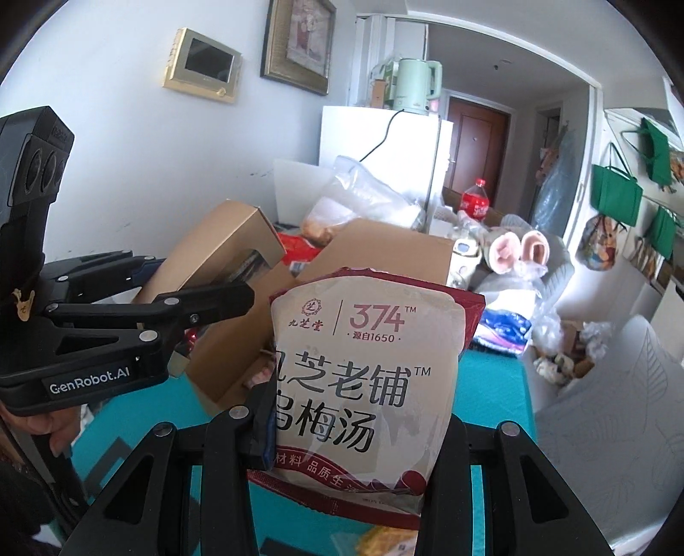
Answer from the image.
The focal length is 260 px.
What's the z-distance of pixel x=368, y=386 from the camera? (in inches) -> It's about 3.0 inches away.
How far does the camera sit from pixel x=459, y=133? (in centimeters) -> Depth: 288.8 centimeters.
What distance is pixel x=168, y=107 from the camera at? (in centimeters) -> It's 35.9 centimeters away.
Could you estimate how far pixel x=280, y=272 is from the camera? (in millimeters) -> Roughly 395 millimeters from the viewpoint.
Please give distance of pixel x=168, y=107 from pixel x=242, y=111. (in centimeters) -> Somewhere around 26.3 centimeters.
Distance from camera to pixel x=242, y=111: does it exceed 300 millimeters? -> Yes
